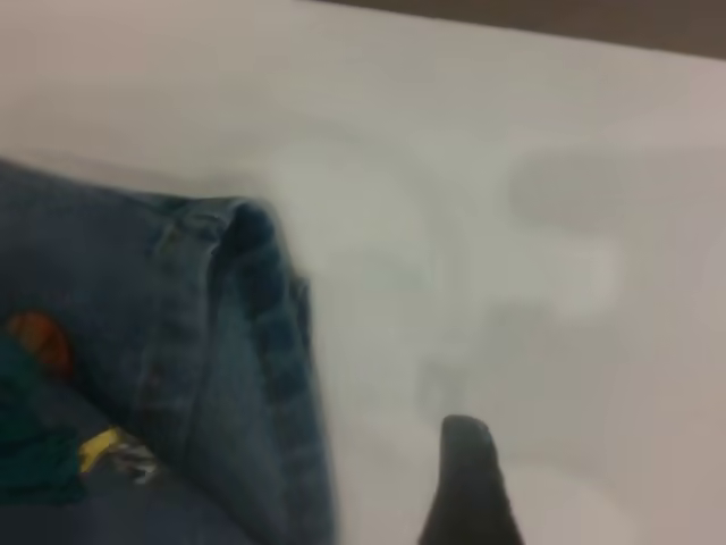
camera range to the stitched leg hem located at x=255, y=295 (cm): 28.6
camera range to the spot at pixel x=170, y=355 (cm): 29.1
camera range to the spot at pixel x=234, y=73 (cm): 28.6
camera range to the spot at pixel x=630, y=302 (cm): 26.9
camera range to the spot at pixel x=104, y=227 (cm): 29.5
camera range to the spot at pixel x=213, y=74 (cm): 28.7
